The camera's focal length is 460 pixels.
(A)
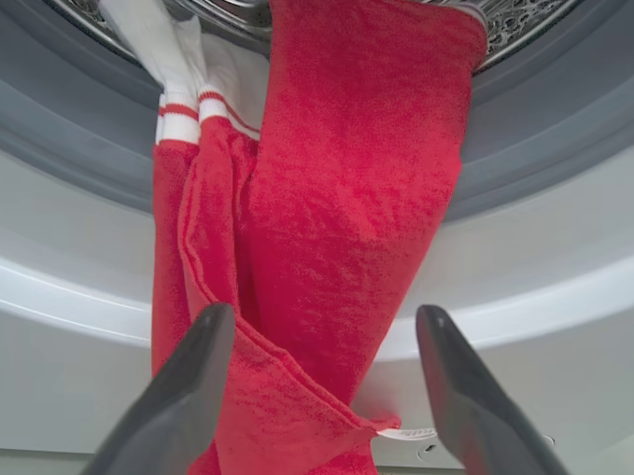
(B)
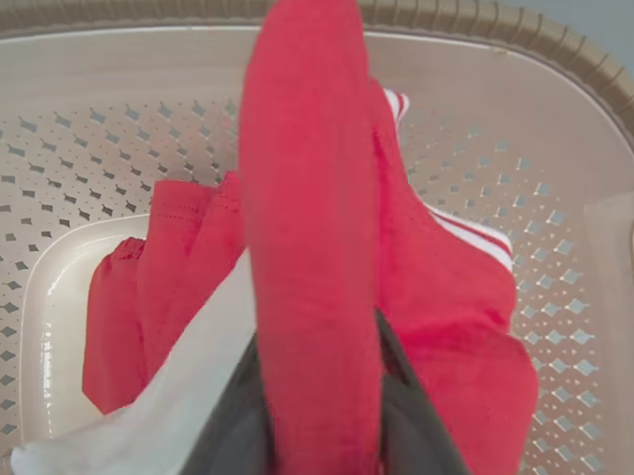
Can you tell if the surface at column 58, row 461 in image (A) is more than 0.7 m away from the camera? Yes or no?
no

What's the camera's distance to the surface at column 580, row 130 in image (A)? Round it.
about 0.15 m

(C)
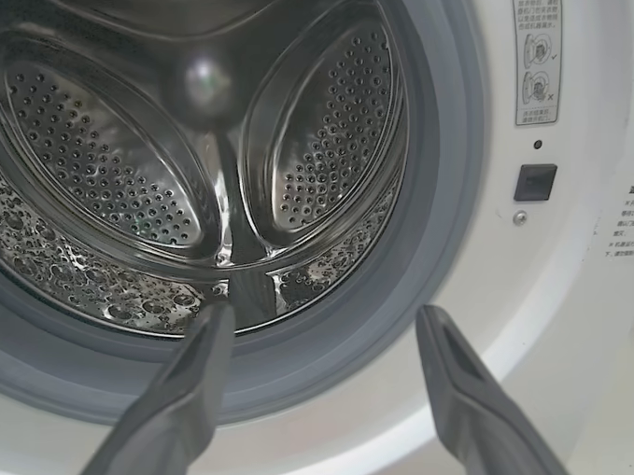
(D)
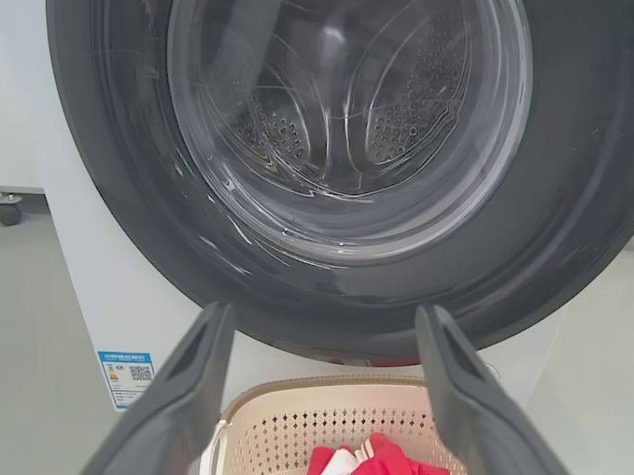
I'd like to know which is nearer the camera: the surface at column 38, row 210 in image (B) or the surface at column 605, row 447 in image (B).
the surface at column 605, row 447 in image (B)

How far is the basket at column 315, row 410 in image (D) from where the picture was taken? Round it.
about 0.53 m

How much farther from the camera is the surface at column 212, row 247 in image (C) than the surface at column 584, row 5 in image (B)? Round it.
0.43 m

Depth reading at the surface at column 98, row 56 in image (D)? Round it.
about 0.38 m

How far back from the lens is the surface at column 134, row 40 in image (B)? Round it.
about 0.13 m

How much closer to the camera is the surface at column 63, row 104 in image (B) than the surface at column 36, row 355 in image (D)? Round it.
0.58 m

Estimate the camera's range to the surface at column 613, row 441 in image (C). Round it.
about 0.62 m

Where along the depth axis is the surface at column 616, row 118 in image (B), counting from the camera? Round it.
about 0.12 m

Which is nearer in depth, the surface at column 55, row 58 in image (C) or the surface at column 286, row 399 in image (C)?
the surface at column 286, row 399 in image (C)

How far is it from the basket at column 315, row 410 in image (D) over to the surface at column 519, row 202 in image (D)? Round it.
about 0.32 m

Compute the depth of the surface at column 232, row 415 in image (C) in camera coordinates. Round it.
about 0.29 m

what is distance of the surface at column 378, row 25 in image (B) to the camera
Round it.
about 0.13 m

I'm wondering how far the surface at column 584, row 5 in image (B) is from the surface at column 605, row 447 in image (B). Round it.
about 0.17 m

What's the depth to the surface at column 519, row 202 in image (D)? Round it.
about 0.40 m

